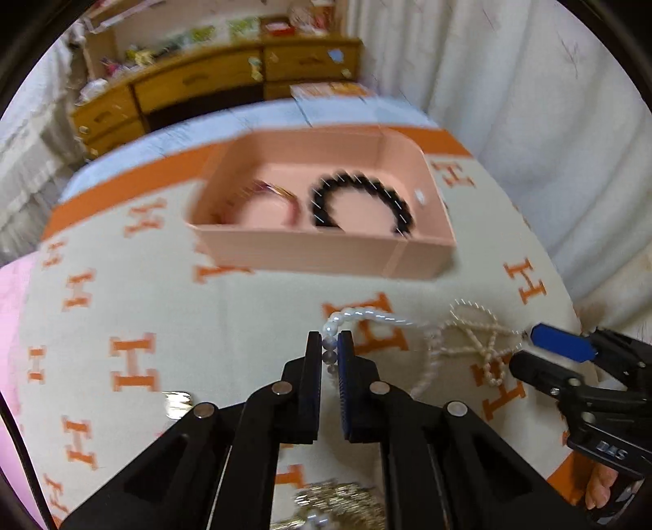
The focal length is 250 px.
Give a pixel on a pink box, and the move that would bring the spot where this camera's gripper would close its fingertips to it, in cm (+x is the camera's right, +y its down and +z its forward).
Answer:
[326,253], offset (0.1, -4.9, 2.7)

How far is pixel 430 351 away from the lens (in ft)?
0.505

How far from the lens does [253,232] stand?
0.143m

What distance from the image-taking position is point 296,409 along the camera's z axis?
0.074 meters

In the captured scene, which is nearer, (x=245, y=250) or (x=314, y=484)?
(x=314, y=484)

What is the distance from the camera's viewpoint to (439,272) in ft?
0.607

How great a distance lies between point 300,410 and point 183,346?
11.6 cm

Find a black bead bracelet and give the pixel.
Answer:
(360, 204)

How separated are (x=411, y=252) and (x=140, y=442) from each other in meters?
0.227

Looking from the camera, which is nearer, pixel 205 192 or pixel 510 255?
pixel 205 192

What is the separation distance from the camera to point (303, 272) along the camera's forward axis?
17.9 centimetres

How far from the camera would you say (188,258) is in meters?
0.182

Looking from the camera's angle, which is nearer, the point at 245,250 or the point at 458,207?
the point at 245,250

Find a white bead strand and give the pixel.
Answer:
(354,316)

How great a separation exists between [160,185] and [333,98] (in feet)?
1.019

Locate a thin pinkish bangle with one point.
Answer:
(277, 196)

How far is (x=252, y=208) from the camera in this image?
0.675 feet

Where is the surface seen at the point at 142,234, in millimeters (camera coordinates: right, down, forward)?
(-176, -41, 193)

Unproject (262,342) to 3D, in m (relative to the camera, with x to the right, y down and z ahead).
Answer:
(-0.040, 0.042, 0.153)

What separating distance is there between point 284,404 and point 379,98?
483 mm

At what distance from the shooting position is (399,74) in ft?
1.897
